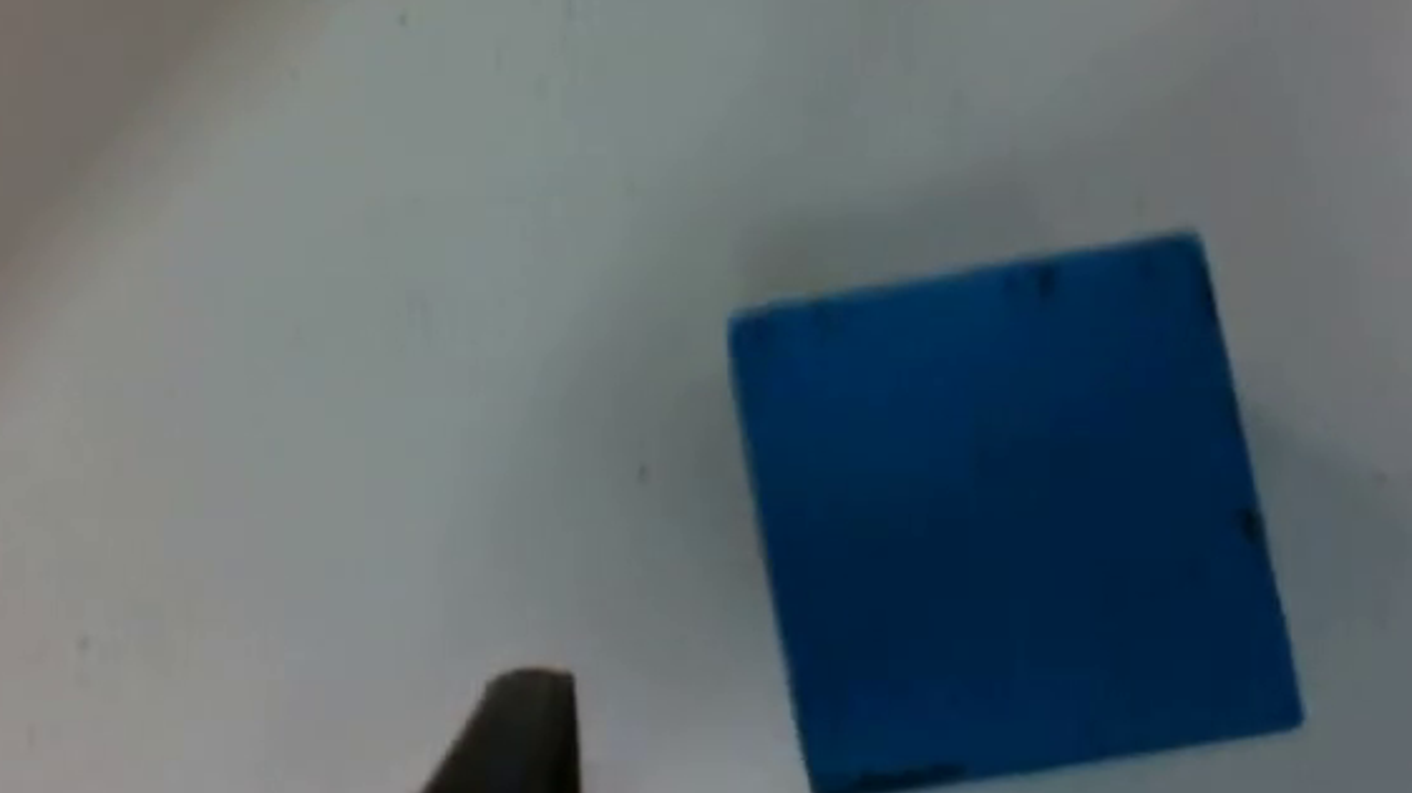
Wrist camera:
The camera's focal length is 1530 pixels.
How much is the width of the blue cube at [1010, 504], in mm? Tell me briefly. The width across the blue cube at [1010, 504] works out to 50 millimeters.
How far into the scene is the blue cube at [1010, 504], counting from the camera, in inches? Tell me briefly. The camera sees the blue cube at [1010, 504] at a depth of 6.2 inches.
